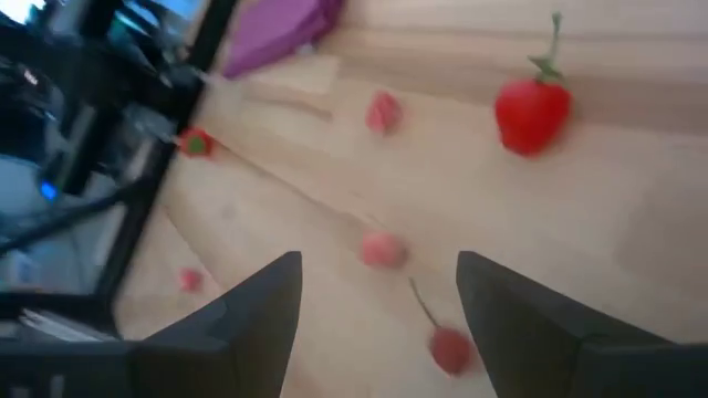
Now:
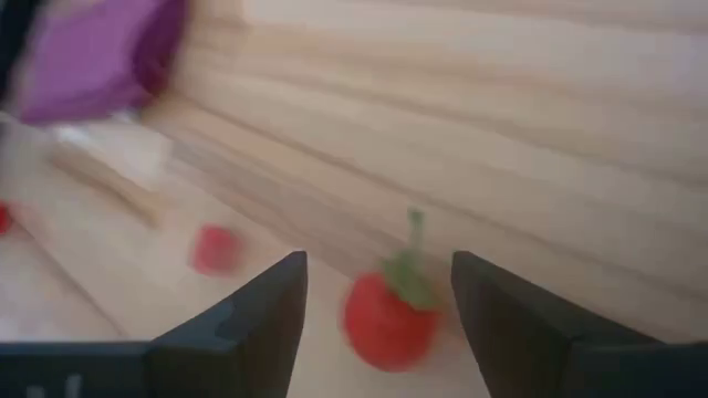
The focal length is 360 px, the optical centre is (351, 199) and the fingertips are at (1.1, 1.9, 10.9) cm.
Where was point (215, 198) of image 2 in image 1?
[379, 84]
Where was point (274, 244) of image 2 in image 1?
[431, 101]
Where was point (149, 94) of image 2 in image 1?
[328, 25]
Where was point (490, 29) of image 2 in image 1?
out of view
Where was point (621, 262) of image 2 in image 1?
out of view
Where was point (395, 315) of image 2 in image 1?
[539, 98]
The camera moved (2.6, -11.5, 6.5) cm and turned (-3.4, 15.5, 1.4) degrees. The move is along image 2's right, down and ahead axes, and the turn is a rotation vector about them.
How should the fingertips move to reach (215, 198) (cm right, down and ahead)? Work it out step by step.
In image 1: (379, 84)
Lens distortion: small
Without the rotation = (379, 84) rotated by (3.4, -15.5, -1.4) degrees = (277, 58)
Shift in y = 58 − 198 = -140 px
Pixels from centre = 58 − 199 = -141 px
Depth = (focal length × move down − pixels from centre × move ahead) / shift = (360 × (-11.5) − (-141) × 6.5) / (-140) = (-4140 − (-916.5)) / (-140) = -3223.5 / (-140) = 23.0 cm
Right of the camera = (x − centre x) × depth / focal length = (215 − 351) × 23.0 / 360 = -8.7 cm
Down from the camera = (y − centre y) × depth / focal length = (198 − 199) × 23.0 / 360 = -0.1 cm
From the fingertips = (right, down, depth) − fingertips = (-8.7, -0.1, 23.0) − (1.1, 1.9, 10.9) = (-9.8, -2.0, 12.1) cm
Between the fingers? no
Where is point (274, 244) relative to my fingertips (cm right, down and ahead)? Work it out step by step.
In image 1: (431, 101)
Lens distortion: small
Without the rotation = (431, 101) rotated by (3.4, -15.5, -1.4) degrees = (330, 79)
Shift in y = 79 − 244 = -165 px
Pixels from centre = 79 − 199 = -120 px
Depth = (focal length × move down − pixels from centre × move ahead) / shift = (360 × (-11.5) − (-120) × 6.5) / (-165) = (-4140 − (-780)) / (-165) = -3360 / (-165) = 20.4 cm
Right of the camera = (x − centre x) × depth / focal length = (274 − 351) × 20.4 / 360 = -4.4 cm
Down from the camera = (y − centre y) × depth / focal length = (244 − 199) × 20.4 / 360 = 2.5 cm
From the fingertips = (right, down, depth) − fingertips = (-4.4, 2.5, 20.4) − (1.1, 1.9, 10.9) = (-5.5, 0.6, 9.5) cm
Between the fingers? no
